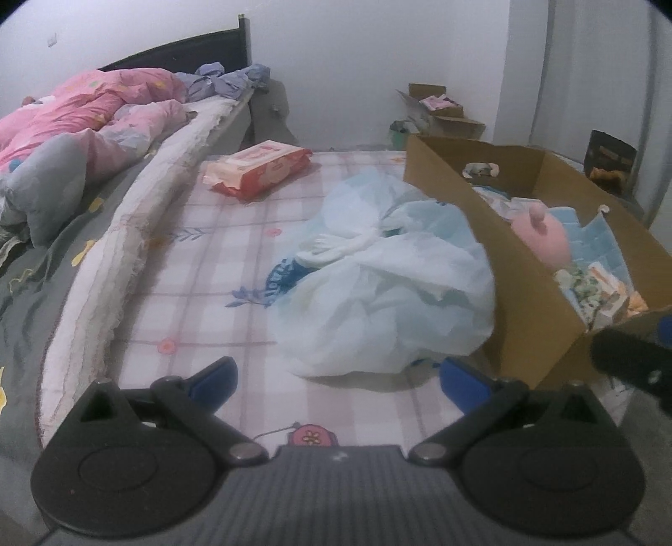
The crumpled plastic bag at pixel (387,286) lies at roughly 9.3in from the camera.
The checked mattress at pixel (235,251) is at a depth of 15.5in.
The distance between the camera and point (232,89) comes out to 45.7in.
A string stretched from the crumpled plastic bag at pixel (387,286) to the checked mattress at pixel (235,251) would measure 9.3in.
The depth gap between point (243,303) and the farther point (573,146) is 30.9in.
Between point (250,96) and the red wipes pack at pixel (258,167), the greater distance from the camera belongs to point (250,96).
Looking at point (546,80) and point (292,329), the one further back is point (546,80).
The Euclidean distance from the red wipes pack at pixel (258,167) to point (250,96) measures 46.8in.
